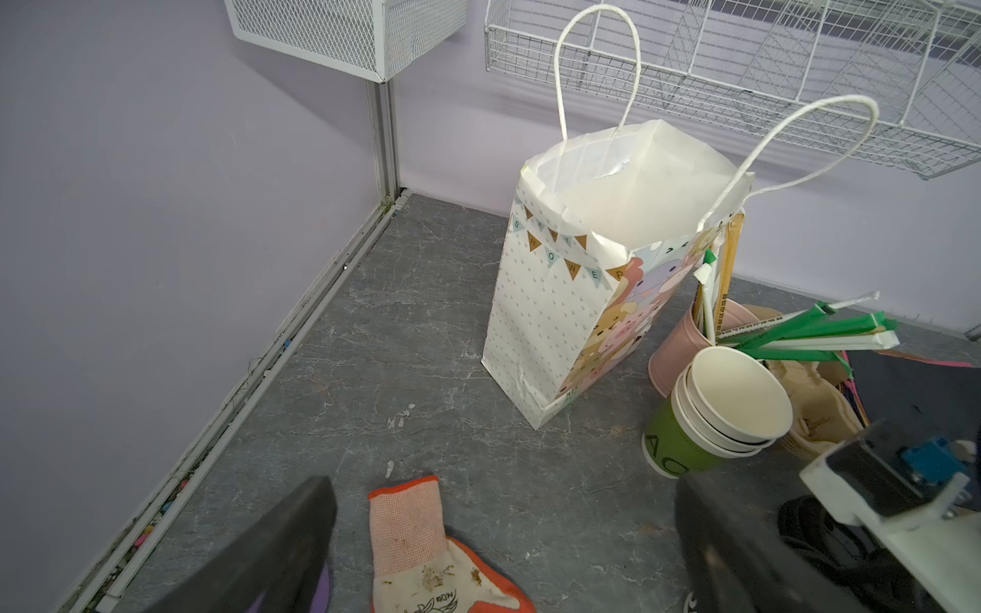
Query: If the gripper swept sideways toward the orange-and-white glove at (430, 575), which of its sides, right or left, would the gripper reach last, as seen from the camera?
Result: Left
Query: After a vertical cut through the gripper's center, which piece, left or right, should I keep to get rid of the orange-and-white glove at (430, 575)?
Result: Right
